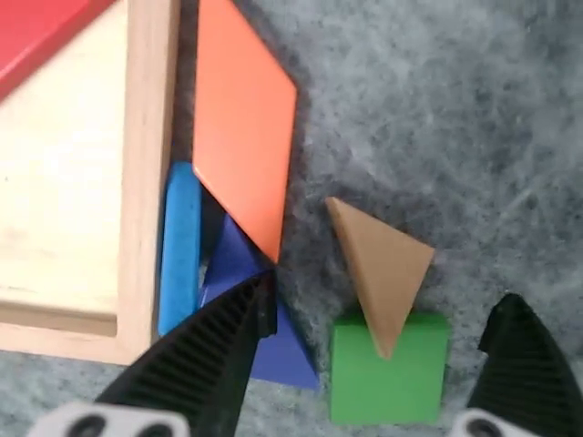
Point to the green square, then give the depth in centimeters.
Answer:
(391, 372), 12.7 centimeters

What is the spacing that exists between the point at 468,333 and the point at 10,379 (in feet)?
0.501

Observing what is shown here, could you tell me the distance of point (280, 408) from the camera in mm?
140

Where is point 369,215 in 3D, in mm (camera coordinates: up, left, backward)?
(1, -20, -120)

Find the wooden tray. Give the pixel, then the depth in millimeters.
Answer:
(146, 182), 111 millimeters

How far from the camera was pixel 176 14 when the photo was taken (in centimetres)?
10.1

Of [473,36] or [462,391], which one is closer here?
[473,36]

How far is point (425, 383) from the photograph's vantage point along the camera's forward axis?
5.03 inches

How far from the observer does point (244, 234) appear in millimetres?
117

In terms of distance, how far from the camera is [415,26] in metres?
0.106

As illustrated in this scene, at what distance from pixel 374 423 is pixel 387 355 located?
0.026 m

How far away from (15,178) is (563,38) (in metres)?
0.152

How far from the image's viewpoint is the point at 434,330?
4.85 inches

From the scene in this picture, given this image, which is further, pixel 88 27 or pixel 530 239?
pixel 530 239

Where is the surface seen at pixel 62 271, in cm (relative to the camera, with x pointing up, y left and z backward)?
(-1.6, 7.0, -12.2)

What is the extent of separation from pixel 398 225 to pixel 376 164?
0.77 inches

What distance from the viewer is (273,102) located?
0.339 ft

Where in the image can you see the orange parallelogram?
(241, 119)

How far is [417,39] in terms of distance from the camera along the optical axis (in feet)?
0.349
